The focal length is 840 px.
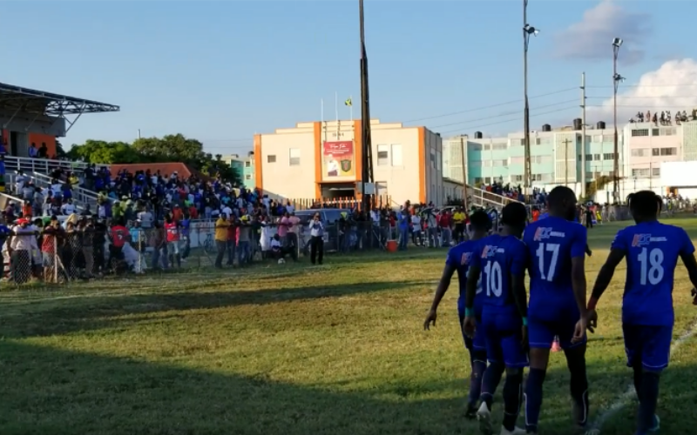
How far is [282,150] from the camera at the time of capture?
228 feet

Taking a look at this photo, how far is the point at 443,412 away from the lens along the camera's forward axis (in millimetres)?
7359

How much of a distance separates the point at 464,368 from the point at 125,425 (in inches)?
150

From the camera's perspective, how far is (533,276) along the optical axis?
632 centimetres

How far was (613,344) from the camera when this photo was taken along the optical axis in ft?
34.6

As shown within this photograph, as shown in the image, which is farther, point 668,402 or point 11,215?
point 11,215

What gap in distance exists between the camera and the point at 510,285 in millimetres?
6305

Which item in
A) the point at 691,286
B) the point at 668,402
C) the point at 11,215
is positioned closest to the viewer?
the point at 668,402

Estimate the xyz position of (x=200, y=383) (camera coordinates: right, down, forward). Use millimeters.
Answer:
(-1594, 1791, 9031)

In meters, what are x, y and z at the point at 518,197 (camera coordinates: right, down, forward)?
(12.95, -1.56, 63.62)

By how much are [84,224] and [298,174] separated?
47331 mm

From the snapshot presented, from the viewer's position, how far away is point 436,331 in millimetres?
12023

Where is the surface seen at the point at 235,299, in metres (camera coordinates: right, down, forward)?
(-2.30, 1.68, 17.09)

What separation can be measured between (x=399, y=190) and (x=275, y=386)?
2281 inches

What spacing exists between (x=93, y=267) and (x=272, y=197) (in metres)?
46.1

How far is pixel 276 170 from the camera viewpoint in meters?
69.8

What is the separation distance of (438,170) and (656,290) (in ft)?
220

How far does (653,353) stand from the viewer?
20.5ft

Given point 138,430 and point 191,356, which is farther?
point 191,356

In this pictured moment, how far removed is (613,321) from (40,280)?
13.7 meters

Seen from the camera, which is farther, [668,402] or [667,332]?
[668,402]

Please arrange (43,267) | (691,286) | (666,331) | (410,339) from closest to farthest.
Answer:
(666,331) → (410,339) → (691,286) → (43,267)

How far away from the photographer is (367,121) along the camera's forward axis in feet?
118
